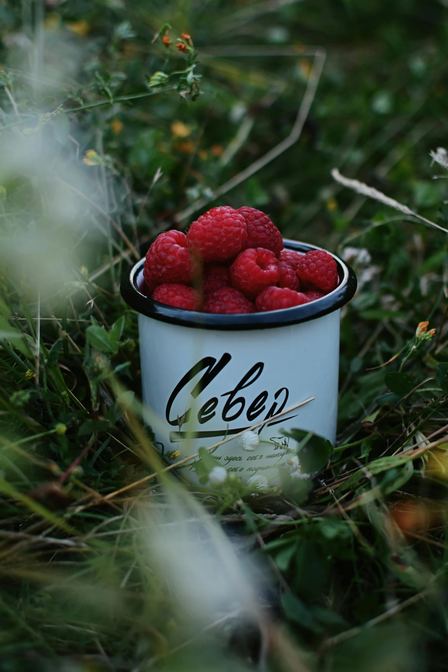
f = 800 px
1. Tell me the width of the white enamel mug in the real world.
About 76mm.
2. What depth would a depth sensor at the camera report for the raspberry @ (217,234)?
About 313mm.
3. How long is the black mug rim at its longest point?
About 84mm.
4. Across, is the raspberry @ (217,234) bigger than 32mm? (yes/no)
No.
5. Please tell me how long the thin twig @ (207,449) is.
About 87mm.
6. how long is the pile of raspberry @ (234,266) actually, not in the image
About 76mm.
